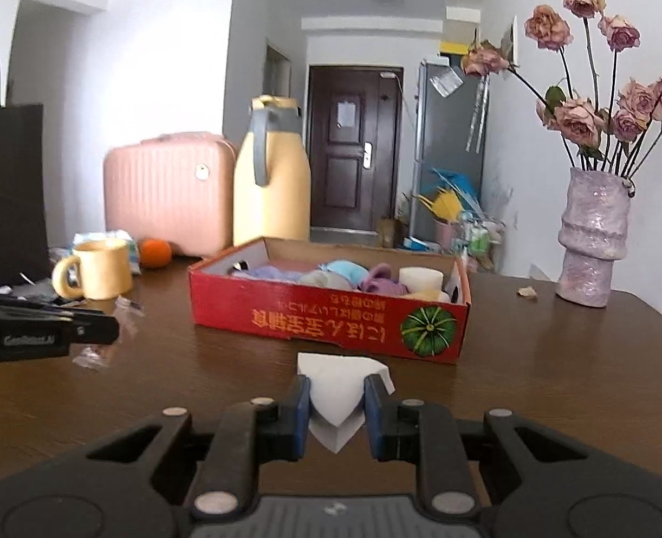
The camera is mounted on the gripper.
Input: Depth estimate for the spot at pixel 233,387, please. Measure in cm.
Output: 36 cm, roughly.
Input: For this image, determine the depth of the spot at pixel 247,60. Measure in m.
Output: About 3.07 m from the camera.
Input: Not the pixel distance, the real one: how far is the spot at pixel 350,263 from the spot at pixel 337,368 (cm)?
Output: approx 48 cm
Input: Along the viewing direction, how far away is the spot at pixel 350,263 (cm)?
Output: The spot at pixel 350,263 sits about 62 cm away.
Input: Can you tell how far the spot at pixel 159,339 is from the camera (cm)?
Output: The depth is 44 cm.
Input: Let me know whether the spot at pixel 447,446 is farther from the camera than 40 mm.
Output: yep
